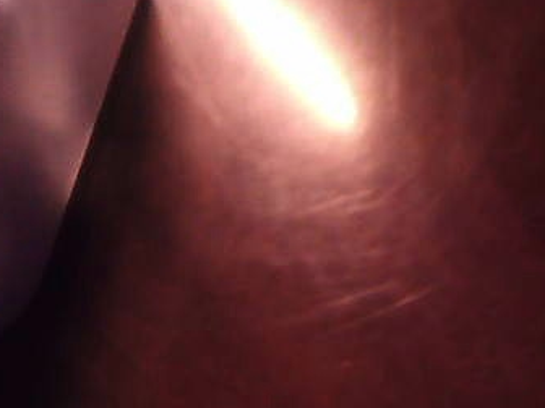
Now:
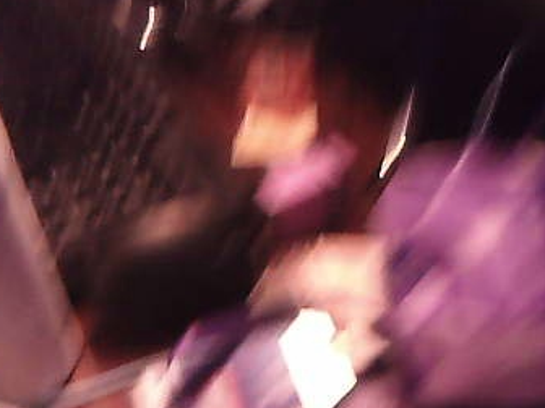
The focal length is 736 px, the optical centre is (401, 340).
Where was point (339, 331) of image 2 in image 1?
out of view
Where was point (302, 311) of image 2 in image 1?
out of view
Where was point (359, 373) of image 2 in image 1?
out of view
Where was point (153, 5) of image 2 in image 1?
out of view
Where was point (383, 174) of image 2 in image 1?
out of view
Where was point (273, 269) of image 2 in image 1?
out of view
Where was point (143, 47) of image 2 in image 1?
out of view
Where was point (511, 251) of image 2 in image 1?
out of view
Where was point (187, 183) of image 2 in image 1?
out of view
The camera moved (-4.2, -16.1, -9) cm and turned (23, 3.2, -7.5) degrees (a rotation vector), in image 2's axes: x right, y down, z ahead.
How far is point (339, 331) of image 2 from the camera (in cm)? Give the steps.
Match in image 1: out of view, so can't triangulate
Depth: about 44.0 cm
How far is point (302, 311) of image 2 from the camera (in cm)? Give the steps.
Match in image 1: out of view, so can't triangulate
Depth: about 44.7 cm
